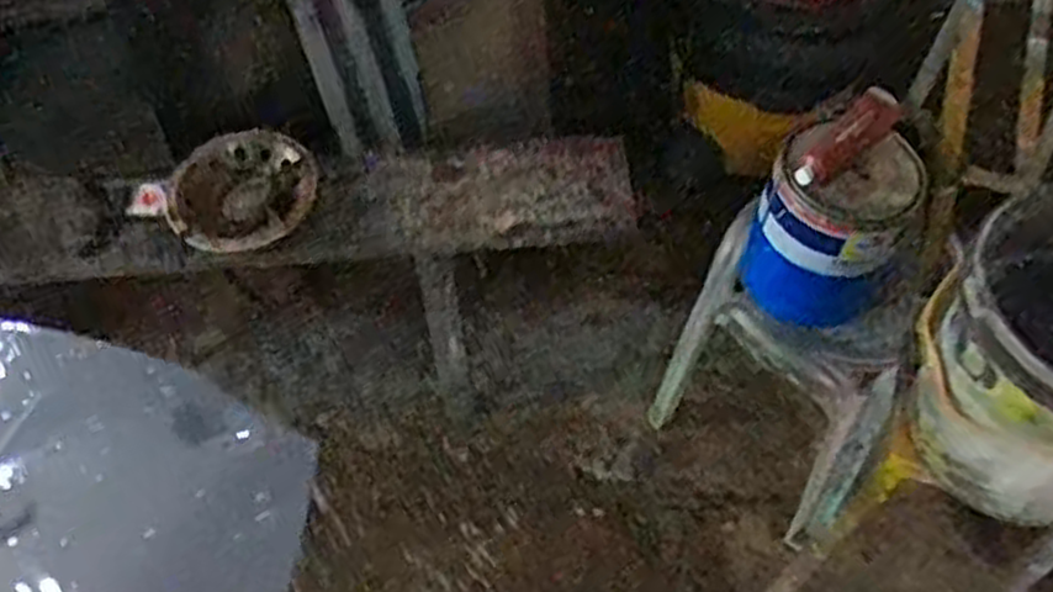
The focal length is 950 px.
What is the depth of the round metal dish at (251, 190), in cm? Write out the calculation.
Edges: (165, 189), (318, 189)
Physical span ≈ 22.3 cm
Apparent span = 318 - 165 = 153 px
Distance = focal length * physical span / apparent span = 950 * 22.3 / 153 = 138.5 cm
